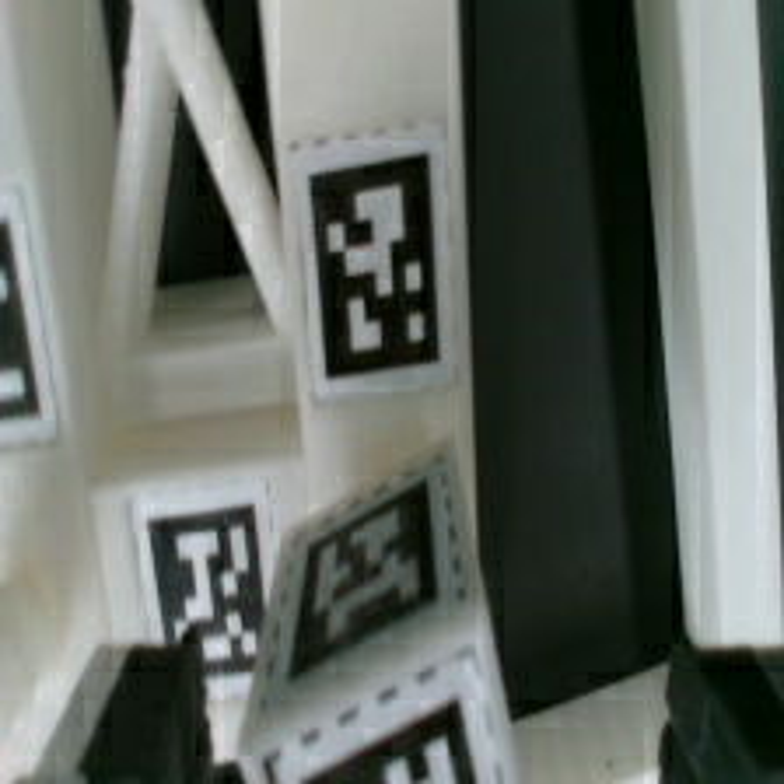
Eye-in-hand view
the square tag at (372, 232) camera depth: 9 centimeters.
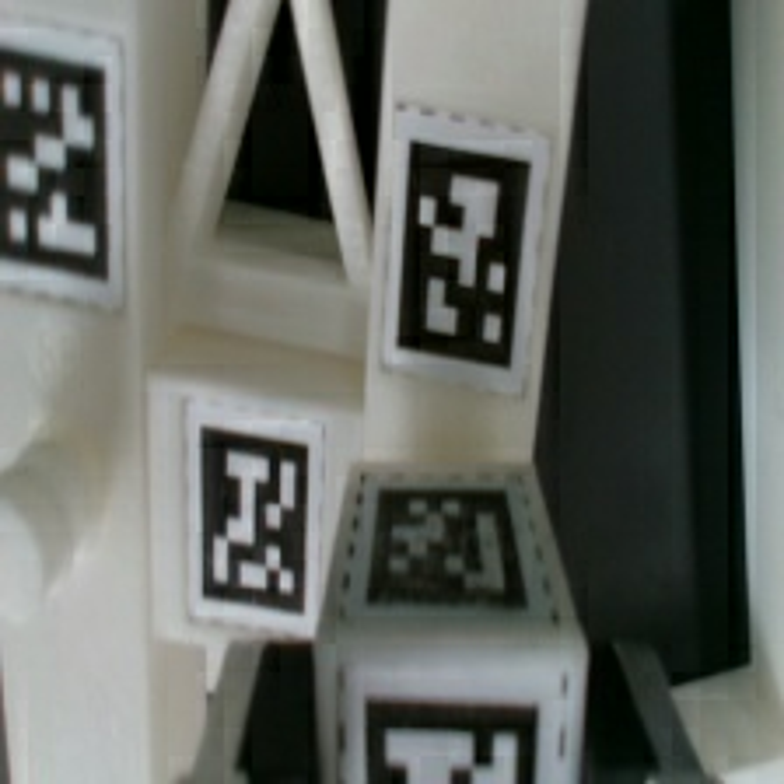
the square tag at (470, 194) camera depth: 9 centimeters.
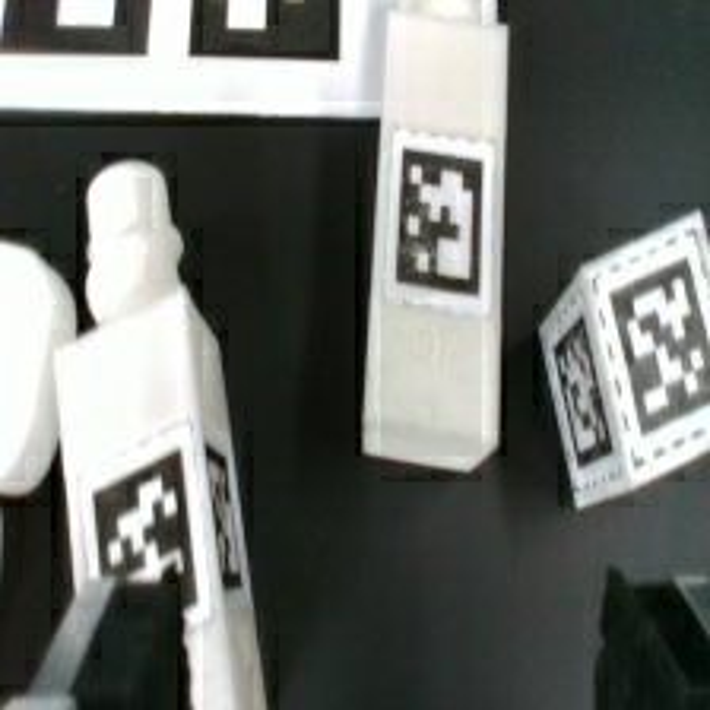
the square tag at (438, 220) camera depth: 12 centimeters.
